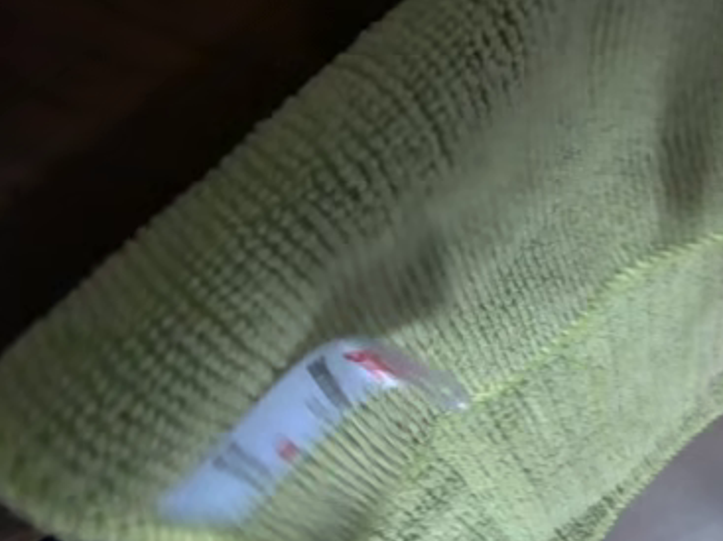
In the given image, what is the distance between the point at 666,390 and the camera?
0.653ft

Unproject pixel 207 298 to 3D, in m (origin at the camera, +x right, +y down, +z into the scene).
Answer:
(-0.015, 0.003, 0.067)

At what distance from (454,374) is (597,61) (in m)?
0.053

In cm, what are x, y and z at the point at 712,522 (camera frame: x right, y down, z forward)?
(25.3, 18.4, 42.5)

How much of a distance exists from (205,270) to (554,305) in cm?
6.5

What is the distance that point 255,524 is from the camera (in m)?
0.088

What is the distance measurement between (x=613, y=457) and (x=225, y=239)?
0.574 ft

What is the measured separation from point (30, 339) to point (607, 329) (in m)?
0.125

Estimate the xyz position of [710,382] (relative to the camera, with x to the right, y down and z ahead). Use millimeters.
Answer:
(129, 42, 220)

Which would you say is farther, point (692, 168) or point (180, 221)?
point (692, 168)

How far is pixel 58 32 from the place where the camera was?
64mm

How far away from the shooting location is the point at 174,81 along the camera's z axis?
71mm

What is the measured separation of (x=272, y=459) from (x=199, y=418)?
0.019 m

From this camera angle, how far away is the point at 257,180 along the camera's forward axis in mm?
70

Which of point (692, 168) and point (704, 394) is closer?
point (692, 168)

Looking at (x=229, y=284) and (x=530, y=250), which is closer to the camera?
(x=229, y=284)

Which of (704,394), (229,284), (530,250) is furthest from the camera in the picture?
(704,394)

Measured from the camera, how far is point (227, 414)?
0.069 meters

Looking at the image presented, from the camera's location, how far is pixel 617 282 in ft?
0.389

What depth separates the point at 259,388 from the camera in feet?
0.231

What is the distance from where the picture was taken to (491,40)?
7.5 centimetres

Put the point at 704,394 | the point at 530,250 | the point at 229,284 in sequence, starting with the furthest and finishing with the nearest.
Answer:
the point at 704,394 > the point at 530,250 > the point at 229,284

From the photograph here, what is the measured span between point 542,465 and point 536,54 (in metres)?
0.120
